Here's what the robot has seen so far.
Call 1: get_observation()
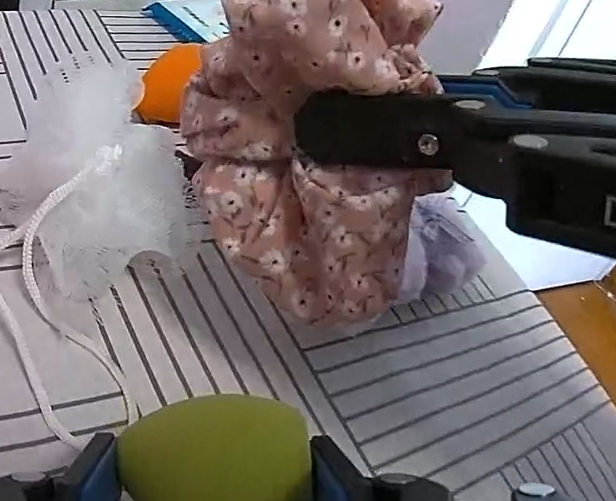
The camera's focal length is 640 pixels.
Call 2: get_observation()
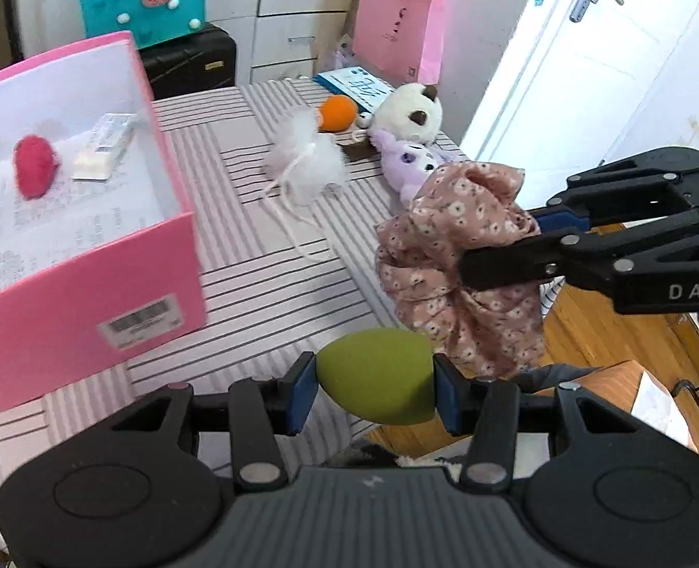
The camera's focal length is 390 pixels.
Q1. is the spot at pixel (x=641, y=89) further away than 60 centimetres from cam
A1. yep

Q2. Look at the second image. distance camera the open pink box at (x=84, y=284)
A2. 14.8 centimetres

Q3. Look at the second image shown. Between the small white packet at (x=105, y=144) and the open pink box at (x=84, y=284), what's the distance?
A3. 22.3 centimetres

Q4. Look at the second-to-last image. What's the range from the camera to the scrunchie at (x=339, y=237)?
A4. 16.6 centimetres

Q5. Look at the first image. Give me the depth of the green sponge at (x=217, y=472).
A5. 13.2 centimetres

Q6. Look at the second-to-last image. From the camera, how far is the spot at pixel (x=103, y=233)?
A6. 20.6 centimetres

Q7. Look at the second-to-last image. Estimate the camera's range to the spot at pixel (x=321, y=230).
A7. 16.8 centimetres

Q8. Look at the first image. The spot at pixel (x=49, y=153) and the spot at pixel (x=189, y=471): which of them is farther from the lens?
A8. the spot at pixel (x=49, y=153)

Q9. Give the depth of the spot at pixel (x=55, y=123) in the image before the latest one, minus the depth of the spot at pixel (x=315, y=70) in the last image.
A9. -100.5 centimetres

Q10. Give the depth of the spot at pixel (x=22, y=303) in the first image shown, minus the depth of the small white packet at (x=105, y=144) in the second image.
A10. -8.8 centimetres

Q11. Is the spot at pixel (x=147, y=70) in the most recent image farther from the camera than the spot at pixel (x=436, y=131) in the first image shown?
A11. yep

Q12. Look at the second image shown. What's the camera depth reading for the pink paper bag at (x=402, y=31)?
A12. 85.4 centimetres

